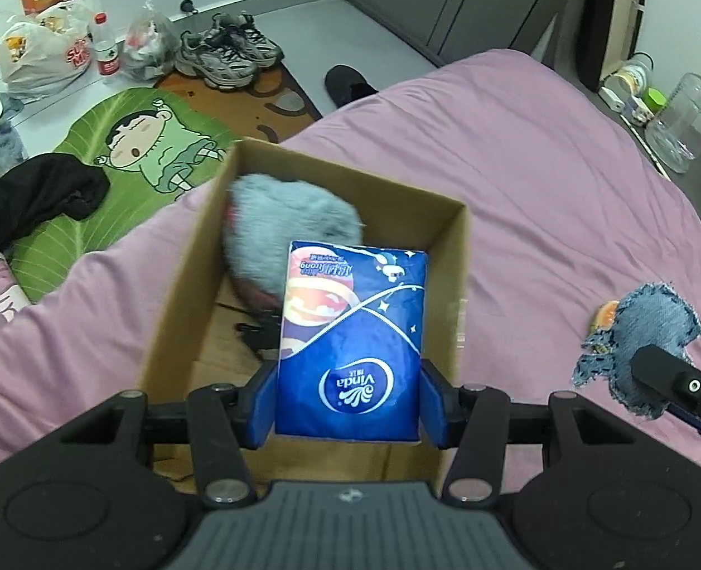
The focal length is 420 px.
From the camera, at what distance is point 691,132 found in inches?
19.54

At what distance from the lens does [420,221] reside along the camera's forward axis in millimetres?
260

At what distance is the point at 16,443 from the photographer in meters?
0.19

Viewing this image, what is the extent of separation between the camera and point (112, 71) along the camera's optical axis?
86.2 cm

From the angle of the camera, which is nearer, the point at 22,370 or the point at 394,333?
the point at 394,333

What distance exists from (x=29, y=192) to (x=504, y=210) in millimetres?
855

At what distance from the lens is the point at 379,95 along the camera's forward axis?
0.41 m

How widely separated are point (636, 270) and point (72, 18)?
135.0 centimetres

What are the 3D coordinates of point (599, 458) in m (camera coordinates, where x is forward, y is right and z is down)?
(0.063, 0.046, 0.033)

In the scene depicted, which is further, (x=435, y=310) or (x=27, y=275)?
(x=27, y=275)

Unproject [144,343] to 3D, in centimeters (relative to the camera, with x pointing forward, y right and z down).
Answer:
(25.4, -13.8, 4.0)

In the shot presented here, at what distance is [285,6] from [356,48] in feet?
1.04

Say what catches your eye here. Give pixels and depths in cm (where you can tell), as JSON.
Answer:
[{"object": "green cartoon mat", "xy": [131, 160], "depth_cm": 80.3}, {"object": "pink bed", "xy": [549, 188], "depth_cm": 39.3}, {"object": "clear jar", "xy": [694, 121]}, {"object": "open cardboard box", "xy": [175, 300], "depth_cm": 19.4}, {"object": "grey fluffy plush", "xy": [287, 227], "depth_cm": 22.3}, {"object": "blue Vinda tissue pack", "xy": [354, 339], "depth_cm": 13.5}]

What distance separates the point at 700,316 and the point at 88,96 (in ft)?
4.35

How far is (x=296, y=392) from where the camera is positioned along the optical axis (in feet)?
0.42

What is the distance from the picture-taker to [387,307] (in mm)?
138

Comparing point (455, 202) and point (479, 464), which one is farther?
point (455, 202)

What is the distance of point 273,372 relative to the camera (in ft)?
0.42
